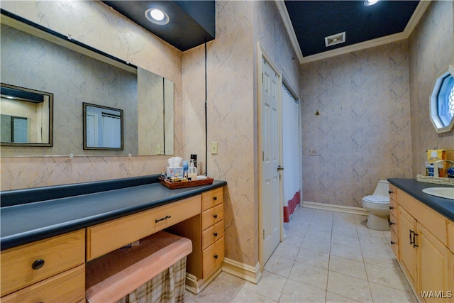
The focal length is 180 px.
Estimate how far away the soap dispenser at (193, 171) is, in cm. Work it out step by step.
Endpoints: (192, 159), (192, 180)
Actual size ≈ 18.3 cm
Apparent size = 180 - 159 = 21 px
Depth = focal length · actual size / apparent size = 180 · 18.3 / 21 = 156.9 cm
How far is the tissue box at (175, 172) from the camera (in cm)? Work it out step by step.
Endpoints: (166, 172), (183, 172)
Actual size ≈ 14.7 cm
Apparent size = 183 - 166 = 17 px
Depth = focal length · actual size / apparent size = 180 · 14.7 / 17 = 155.6 cm
